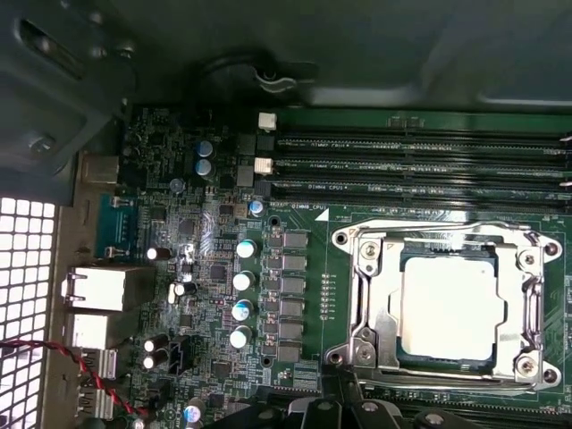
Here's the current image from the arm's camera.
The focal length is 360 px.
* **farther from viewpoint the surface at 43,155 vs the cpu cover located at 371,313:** The cpu cover located at 371,313.
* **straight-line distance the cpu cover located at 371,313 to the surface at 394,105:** 4 in.
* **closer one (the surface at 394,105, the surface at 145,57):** The surface at 145,57.
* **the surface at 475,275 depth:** 6 in.
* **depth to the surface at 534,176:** 6 in.
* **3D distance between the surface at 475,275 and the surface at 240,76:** 5 in.
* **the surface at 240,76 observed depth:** 6 in.
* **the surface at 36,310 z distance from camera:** 5 in.
